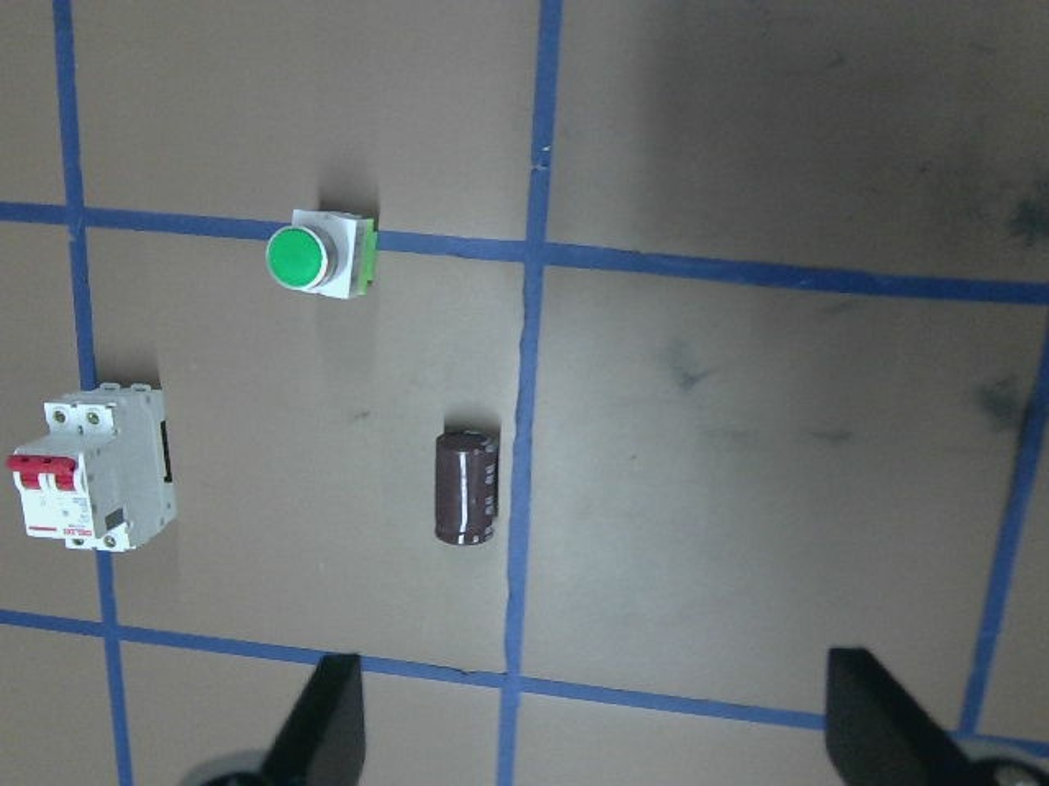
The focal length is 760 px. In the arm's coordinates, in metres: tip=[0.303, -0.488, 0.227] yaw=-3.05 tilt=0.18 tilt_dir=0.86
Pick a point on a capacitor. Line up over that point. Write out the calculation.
Capacitor: pixel (467, 454)
Where the gripper would land: (612, 408)
Offset right in the picture ≈ -0.068 m
Offset up in the picture ≈ -0.018 m
Picture right, in the arm's axes = (cos(yaw), sin(yaw)) = (cos(-3.05), sin(-3.05)) = (-0.996, -0.091)
Picture up, in the arm's axes = (-sin(yaw), cos(yaw)) = (0.091, -0.996)
Move = offset right × picture right + offset up × picture up = -0.068 × (-0.996, -0.091) + (-0.018) × (0.091, -0.996) = (0.066, 0.024) m
Target = tip + move = (0.303, -0.488) + (0.066, 0.024) = (0.369, -0.464) m
Distance to move = √(0.066² + 0.024²) = 0.070 m
Lined up before moving (within 0.02 m)? 0.070 ≥ 0.02, so no
